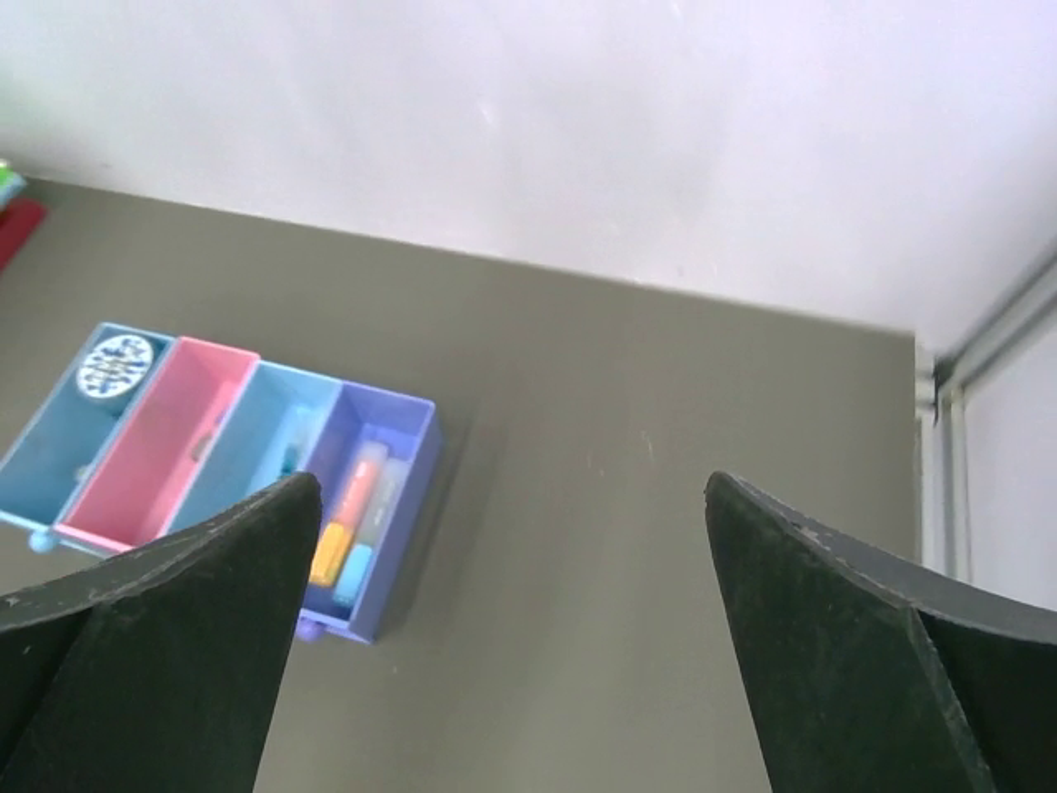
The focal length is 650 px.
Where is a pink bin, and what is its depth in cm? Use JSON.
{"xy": [134, 494], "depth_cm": 50.1}
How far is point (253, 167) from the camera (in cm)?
61.4
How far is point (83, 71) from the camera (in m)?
0.561
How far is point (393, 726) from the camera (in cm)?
44.1
